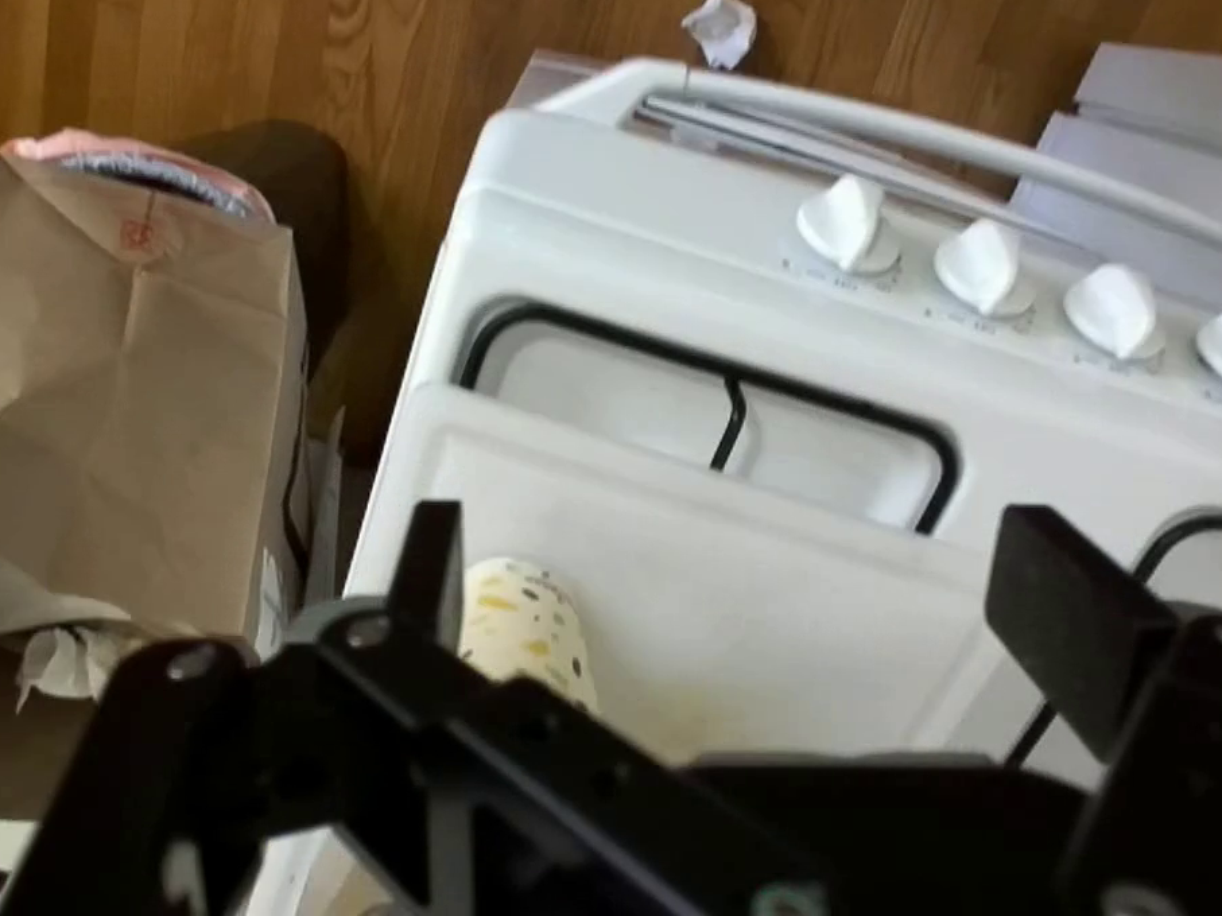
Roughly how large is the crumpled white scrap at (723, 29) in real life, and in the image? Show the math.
Physical span ≈ 8.9 cm
Edges: (701, 4), (745, 54)
Apparent span = √((745 - 701)² + (54 - 4)²) = 67 px
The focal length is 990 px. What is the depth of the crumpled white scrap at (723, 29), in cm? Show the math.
Depth = focal length · physical span / apparent span = 990 · 8.9 / 67 = 131.5 cm
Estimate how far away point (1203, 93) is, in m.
1.07
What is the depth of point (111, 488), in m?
0.58
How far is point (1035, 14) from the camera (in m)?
1.33
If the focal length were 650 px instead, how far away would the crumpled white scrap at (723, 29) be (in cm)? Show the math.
Depth = focal length · physical span / apparent span = 650 · 8.9 / 67 = 86.3 cm
